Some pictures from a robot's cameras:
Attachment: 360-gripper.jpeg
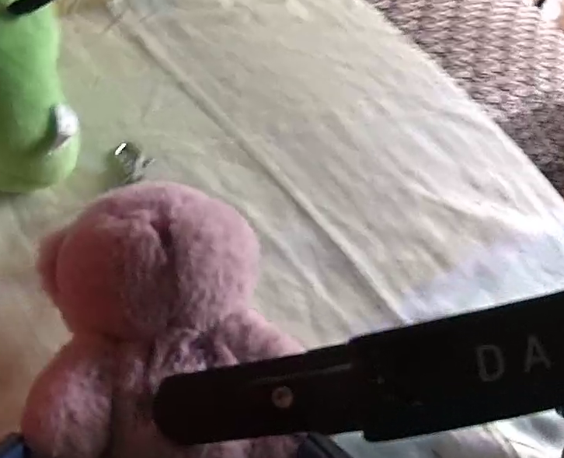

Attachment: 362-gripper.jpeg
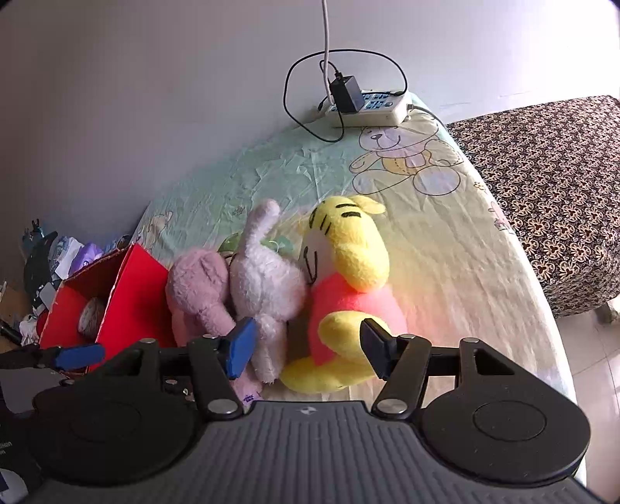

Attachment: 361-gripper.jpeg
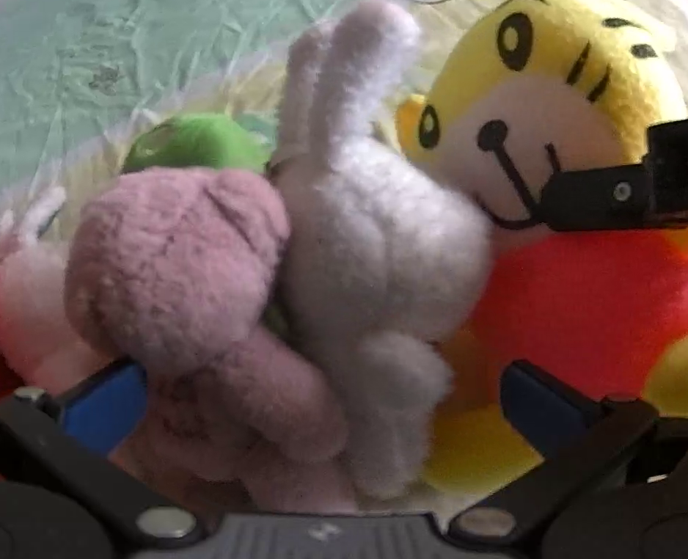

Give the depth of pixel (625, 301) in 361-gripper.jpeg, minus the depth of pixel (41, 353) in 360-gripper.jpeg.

-55 millimetres

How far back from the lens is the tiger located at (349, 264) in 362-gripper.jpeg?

around 193 millimetres

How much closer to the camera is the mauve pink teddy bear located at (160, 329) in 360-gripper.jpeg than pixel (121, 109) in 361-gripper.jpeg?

195 millimetres

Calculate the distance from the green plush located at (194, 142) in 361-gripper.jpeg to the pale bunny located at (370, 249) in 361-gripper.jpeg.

around 103 millimetres

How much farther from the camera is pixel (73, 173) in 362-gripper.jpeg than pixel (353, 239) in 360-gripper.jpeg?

362 millimetres

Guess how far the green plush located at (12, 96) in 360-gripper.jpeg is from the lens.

around 201 millimetres

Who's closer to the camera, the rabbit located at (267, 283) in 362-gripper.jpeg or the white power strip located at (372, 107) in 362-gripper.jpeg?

the rabbit

